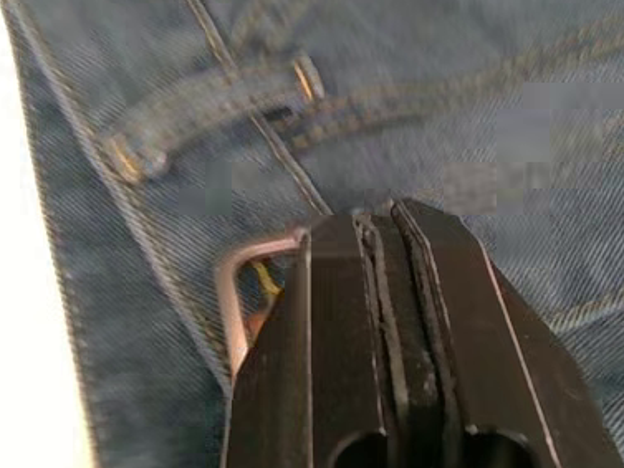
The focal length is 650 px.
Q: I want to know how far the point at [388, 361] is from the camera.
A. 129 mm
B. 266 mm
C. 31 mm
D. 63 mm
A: D
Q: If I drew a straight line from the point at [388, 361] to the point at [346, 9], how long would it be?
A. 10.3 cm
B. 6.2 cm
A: A
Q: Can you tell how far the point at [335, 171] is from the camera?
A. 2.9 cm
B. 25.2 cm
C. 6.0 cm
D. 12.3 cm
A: D
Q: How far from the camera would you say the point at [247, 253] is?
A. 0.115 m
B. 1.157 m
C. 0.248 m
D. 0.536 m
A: A
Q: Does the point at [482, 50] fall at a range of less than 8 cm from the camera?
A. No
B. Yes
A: A
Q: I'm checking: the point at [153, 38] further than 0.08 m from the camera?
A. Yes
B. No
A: A
